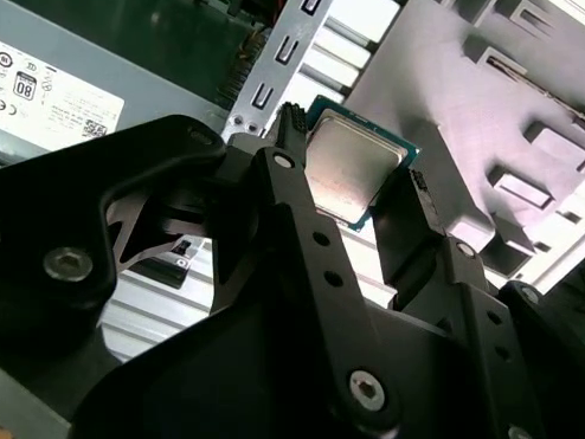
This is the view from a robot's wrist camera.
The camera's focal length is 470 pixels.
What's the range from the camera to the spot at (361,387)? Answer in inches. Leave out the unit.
2.6

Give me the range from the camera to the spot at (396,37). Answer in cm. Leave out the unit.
33.5

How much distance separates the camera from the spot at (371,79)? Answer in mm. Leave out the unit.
354

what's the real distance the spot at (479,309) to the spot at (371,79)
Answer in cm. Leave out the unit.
29.0

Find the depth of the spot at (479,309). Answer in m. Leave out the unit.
0.094

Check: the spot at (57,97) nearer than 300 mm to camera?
Yes.

